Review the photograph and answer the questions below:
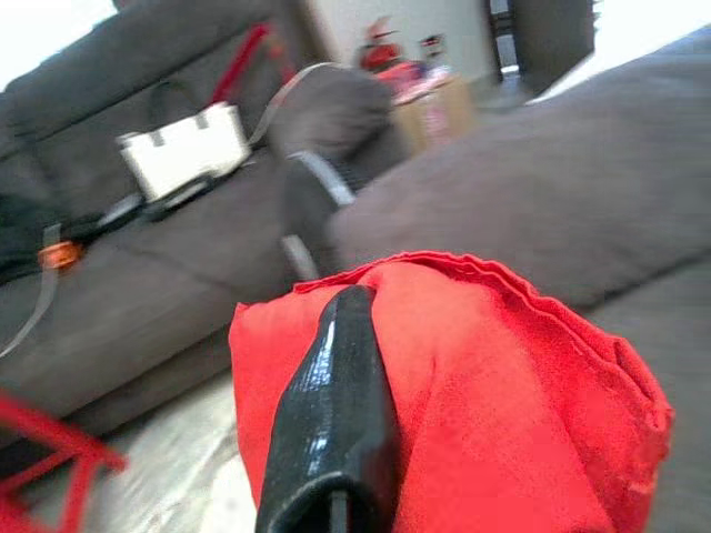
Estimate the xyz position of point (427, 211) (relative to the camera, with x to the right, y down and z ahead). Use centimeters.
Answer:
(7.6, -5.2, 48.1)

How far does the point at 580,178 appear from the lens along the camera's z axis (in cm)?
44.5

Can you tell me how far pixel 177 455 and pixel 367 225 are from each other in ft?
3.024

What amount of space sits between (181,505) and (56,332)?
478 mm

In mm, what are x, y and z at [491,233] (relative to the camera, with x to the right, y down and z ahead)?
(136, -26, 450)

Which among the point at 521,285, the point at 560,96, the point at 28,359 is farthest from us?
the point at 28,359

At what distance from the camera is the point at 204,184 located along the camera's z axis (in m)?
1.128

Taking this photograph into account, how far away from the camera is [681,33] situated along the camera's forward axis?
0.583 metres

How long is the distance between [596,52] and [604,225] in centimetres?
96.0

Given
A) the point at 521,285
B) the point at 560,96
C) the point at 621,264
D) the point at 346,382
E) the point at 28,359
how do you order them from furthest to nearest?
the point at 28,359
the point at 560,96
the point at 621,264
the point at 521,285
the point at 346,382

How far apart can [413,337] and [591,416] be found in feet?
0.099

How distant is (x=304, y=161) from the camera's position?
751 mm

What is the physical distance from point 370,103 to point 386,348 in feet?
3.030

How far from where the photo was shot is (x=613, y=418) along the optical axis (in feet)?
0.223

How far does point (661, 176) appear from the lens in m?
0.443

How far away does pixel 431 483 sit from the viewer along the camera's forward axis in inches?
2.26

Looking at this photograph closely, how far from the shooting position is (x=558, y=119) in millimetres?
499

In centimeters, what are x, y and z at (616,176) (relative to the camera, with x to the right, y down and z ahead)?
(25.8, -8.3, 44.3)

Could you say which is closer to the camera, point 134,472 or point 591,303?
point 591,303

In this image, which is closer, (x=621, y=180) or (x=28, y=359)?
(x=621, y=180)

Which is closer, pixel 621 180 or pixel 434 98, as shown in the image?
pixel 621 180

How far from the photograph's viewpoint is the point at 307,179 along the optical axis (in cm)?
75.0

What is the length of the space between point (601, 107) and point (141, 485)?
1.224m
